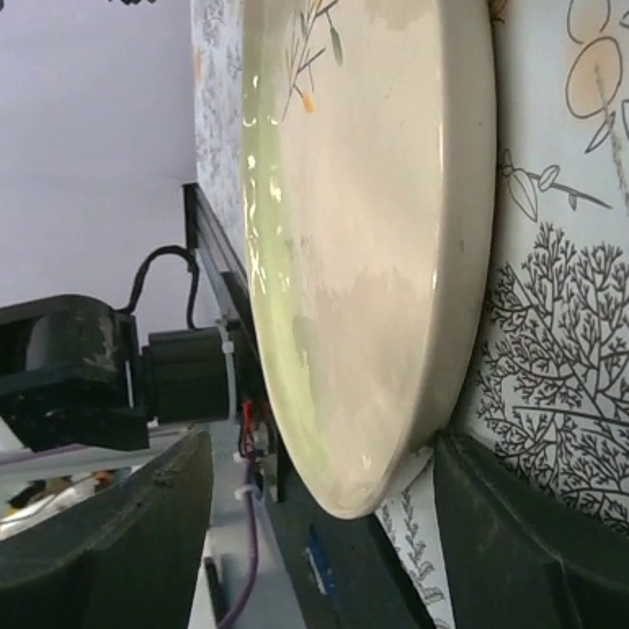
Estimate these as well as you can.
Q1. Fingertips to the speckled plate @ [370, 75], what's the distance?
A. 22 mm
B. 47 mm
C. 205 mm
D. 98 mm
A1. D

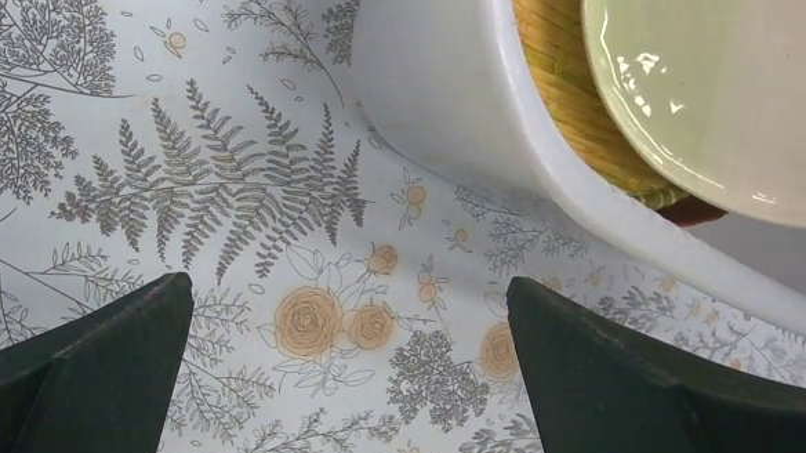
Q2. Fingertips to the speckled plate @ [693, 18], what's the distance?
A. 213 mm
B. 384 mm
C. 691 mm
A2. A

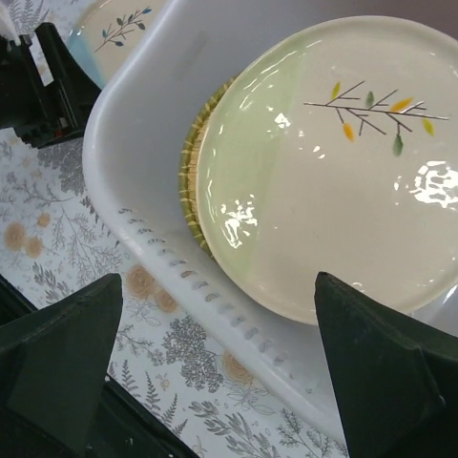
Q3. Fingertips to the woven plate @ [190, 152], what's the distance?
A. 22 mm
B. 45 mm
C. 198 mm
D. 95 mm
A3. C

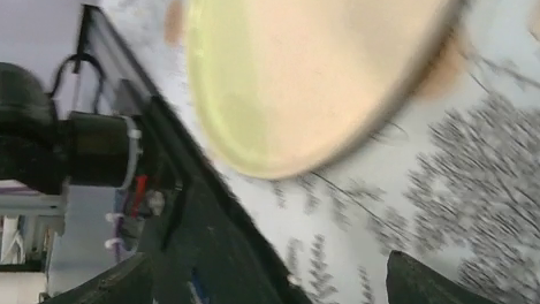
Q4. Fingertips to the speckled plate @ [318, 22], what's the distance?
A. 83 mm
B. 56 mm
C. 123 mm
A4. C

